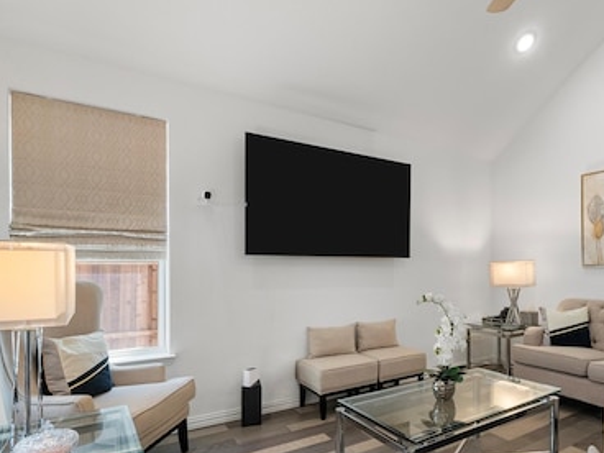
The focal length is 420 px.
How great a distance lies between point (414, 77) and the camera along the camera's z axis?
12.5 ft

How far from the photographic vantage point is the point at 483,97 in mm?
4149

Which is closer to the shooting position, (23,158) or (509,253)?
(23,158)

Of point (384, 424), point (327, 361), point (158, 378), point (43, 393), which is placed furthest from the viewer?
point (327, 361)

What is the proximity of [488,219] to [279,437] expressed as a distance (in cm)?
355

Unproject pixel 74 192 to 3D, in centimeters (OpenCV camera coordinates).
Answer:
(-144, -19, 314)

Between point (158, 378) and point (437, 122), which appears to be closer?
point (158, 378)

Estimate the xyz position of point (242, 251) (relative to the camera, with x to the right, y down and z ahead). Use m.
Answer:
(-0.45, 0.23, 3.58)

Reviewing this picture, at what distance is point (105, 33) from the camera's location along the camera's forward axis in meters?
3.13

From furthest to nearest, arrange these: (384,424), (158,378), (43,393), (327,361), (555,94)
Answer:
(555,94)
(327,361)
(158,378)
(43,393)
(384,424)

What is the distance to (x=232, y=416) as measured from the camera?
334cm

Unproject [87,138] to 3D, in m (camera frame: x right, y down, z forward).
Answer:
(-1.38, -0.56, 3.21)

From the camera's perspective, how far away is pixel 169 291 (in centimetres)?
331

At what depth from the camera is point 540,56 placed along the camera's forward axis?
387cm

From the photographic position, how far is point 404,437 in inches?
69.9

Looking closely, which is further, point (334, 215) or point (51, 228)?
point (334, 215)

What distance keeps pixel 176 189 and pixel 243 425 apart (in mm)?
1865

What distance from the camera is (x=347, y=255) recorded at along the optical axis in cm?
392

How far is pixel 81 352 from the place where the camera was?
261 cm

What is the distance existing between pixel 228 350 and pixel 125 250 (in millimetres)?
1057

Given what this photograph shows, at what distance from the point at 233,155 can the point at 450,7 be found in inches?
81.8

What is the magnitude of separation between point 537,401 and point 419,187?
2.76 metres

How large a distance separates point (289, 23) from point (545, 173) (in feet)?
10.1
